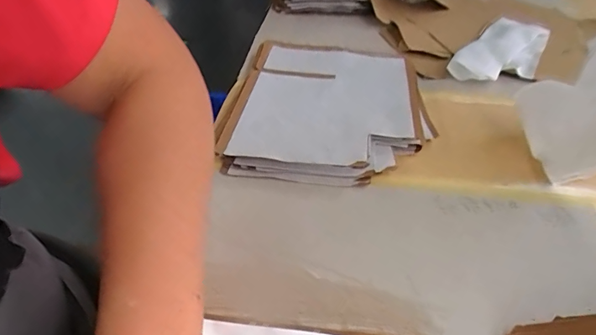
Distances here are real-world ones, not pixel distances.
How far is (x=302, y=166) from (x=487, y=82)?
284 mm

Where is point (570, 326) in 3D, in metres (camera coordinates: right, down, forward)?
(0.170, 0.100, 0.266)

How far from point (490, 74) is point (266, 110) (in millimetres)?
305

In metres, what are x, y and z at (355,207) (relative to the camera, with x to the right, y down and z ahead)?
(0.052, 0.036, 0.385)

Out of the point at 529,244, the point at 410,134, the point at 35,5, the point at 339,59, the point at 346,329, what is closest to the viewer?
the point at 35,5

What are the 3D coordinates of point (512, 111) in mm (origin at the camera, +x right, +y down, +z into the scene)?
(238, -62, 472)

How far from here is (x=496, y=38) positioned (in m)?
0.637

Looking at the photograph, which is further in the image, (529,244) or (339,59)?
(339,59)

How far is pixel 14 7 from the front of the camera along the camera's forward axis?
0.219m

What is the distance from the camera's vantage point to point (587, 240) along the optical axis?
351mm

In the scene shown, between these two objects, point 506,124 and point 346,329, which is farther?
point 506,124

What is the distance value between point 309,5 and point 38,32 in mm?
524

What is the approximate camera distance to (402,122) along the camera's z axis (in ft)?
1.419

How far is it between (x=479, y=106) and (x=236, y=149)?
29.4cm

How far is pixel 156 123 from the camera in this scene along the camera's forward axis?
266mm

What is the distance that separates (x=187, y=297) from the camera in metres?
0.233

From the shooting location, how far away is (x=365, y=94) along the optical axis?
0.479 metres

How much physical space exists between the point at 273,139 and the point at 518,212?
229mm

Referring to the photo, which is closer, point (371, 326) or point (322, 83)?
point (371, 326)

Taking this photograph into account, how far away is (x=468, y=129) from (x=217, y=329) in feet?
1.133

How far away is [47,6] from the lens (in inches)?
8.91

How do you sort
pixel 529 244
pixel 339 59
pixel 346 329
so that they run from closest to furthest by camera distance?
pixel 346 329 < pixel 529 244 < pixel 339 59

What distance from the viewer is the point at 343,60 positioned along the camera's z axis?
0.542 meters
